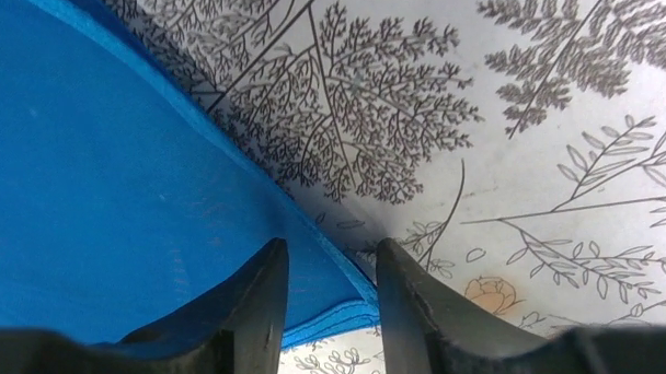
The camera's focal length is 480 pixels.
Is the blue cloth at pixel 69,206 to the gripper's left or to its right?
left
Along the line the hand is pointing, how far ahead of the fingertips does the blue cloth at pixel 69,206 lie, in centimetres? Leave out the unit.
2.3
